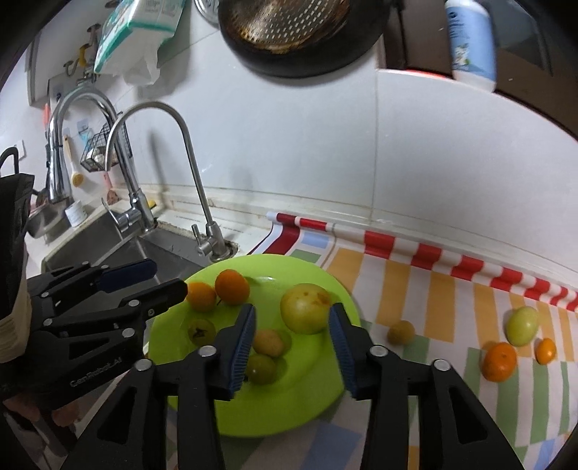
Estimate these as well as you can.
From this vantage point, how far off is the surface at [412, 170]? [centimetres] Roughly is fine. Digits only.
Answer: 23
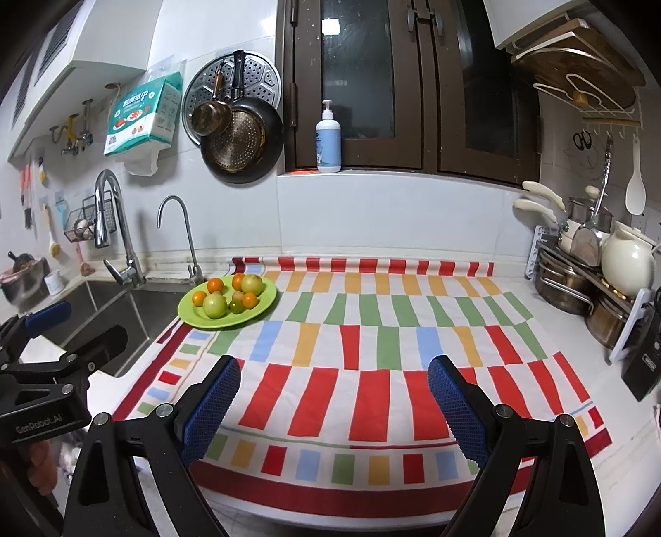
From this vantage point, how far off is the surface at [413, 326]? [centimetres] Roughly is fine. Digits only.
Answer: 44
